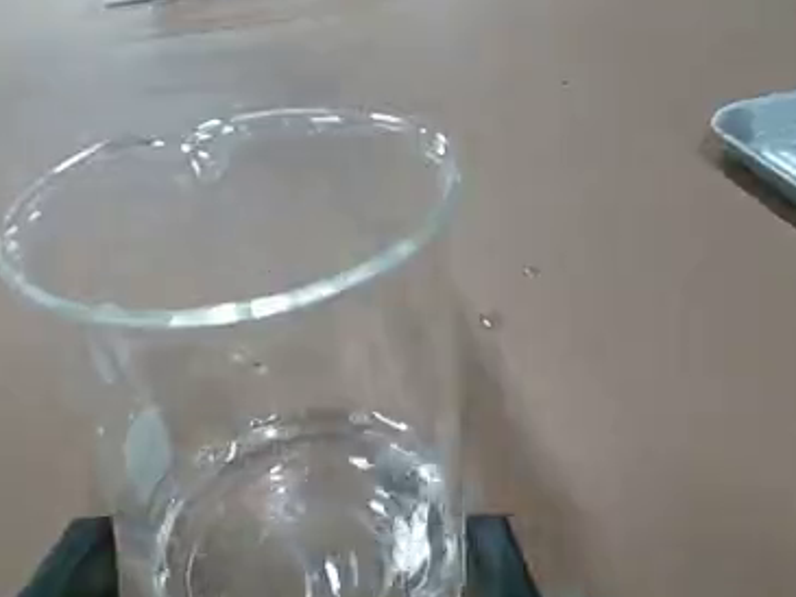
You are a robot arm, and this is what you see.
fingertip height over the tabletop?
Approximately 3.5 centimetres.
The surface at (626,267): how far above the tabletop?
Approximately 0.0 centimetres.
